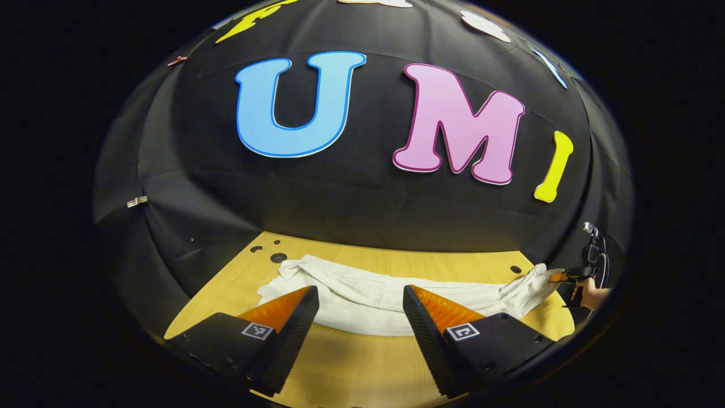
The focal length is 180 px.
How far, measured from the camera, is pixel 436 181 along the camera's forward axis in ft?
1.369

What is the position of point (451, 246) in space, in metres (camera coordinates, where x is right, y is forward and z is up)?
(0.304, 0.555, -0.152)

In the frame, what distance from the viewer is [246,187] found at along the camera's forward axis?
0.475 meters

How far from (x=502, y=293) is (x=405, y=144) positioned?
1.817ft

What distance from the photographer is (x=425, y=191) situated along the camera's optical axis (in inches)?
17.22

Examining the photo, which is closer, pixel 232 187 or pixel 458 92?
pixel 458 92

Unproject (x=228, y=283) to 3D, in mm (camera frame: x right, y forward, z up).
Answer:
(-377, 363, -245)

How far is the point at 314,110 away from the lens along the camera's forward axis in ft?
1.120

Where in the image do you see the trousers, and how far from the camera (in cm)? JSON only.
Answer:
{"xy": [385, 297], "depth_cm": 39.7}

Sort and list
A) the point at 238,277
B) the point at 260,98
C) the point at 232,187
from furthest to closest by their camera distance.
the point at 232,187 > the point at 238,277 > the point at 260,98

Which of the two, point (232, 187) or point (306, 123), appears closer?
point (306, 123)

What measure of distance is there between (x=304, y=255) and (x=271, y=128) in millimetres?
433

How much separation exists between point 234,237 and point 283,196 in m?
0.350

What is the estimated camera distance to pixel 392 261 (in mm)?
552

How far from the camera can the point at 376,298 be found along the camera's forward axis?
39.4cm

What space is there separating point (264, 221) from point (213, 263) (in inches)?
13.57

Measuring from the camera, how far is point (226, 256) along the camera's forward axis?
56.6 centimetres

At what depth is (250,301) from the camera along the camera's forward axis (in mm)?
331

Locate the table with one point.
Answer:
(351, 368)
